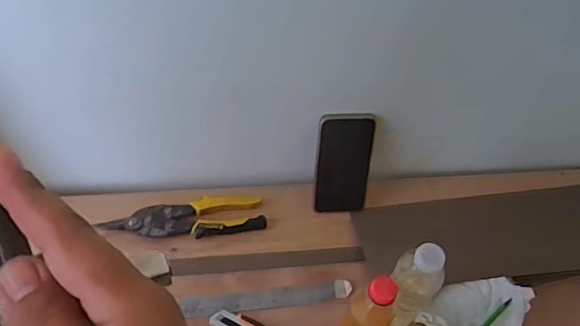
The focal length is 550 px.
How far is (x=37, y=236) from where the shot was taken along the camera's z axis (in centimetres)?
21.1

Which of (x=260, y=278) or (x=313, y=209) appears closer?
(x=260, y=278)

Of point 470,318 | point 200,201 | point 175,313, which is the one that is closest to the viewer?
point 175,313

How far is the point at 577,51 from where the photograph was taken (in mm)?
1434

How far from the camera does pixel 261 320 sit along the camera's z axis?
2.374 feet

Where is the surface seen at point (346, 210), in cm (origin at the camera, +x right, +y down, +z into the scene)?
(8.7, 7.2, 84.4)

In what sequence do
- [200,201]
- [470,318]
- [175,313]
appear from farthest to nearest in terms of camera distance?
[200,201] > [470,318] > [175,313]

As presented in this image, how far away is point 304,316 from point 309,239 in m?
0.119

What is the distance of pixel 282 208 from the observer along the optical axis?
0.844 meters

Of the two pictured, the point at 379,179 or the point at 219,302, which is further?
the point at 379,179

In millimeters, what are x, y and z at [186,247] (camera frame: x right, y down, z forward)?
(-147, 121, 787)

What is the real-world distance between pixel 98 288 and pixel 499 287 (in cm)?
65.5

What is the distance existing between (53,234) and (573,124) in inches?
56.71

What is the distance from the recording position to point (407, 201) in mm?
834

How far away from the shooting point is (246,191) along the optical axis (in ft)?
2.833

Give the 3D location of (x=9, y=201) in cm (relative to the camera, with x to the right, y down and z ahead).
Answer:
(-10.9, 1.5, 21.4)

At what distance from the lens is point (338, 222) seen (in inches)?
32.89

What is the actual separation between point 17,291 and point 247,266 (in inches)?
22.59

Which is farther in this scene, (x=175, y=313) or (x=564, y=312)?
(x=564, y=312)

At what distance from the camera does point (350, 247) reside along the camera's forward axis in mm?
801

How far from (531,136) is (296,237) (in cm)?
97.0

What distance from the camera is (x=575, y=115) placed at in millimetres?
1401
